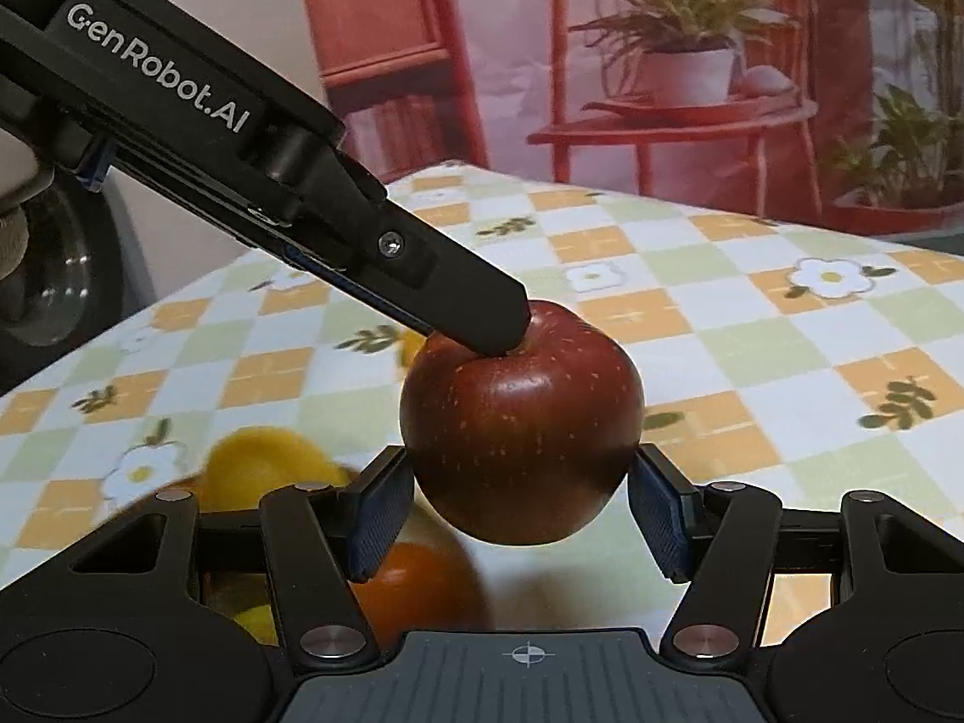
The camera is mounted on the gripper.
If you guide a person sharing the camera's view toward the lemon at column 250, row 462 by clock directions, with 12 straight ahead, is it closer to 9 o'clock or 3 o'clock?
9 o'clock.
Which way, right or left in the camera's view, would the apple at column 518, row 443 move if kicked on the side turned toward the lemon at column 250, row 462?
Right.
If both were identical tools, which would look smaller to this wrist camera, the lemon at column 250, row 462 or the apple at column 518, row 443?
The lemon.
Suppose the lens is sharp at the distance of the apple at column 518, row 443. Is the lemon at column 250, row 462 blurry from being in front of the focus or behind the focus?
Behind the focus.
